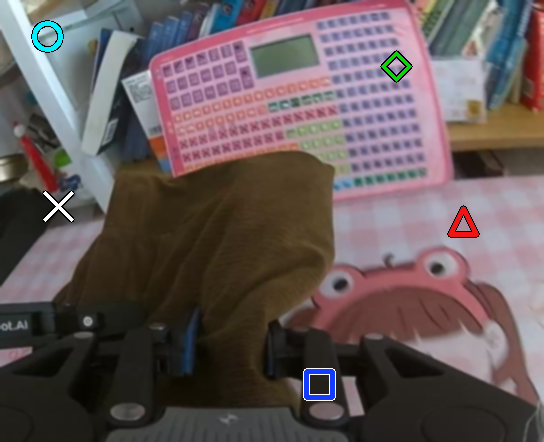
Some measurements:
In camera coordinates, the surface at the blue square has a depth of 67mm.
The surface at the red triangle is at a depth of 297mm.
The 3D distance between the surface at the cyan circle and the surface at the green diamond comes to 443mm.
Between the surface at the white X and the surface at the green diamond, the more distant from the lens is the surface at the white X.
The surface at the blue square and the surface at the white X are 679mm apart.
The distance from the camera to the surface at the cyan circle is 335mm.
